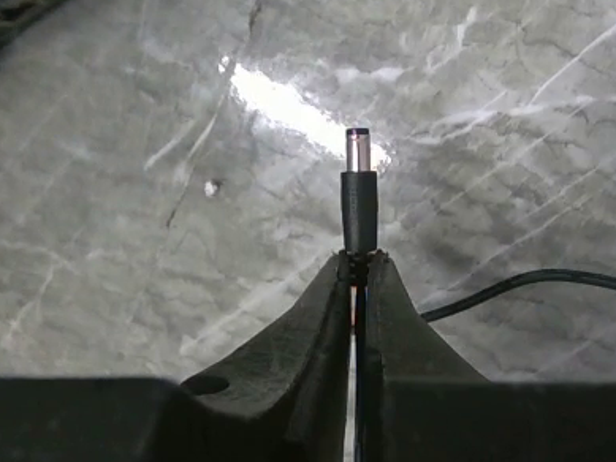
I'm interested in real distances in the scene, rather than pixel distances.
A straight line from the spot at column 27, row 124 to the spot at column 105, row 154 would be 3 cm long.
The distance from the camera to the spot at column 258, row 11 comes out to 17 cm.
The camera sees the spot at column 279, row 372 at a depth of 8 cm.
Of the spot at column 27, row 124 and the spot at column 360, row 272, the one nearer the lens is the spot at column 360, row 272.
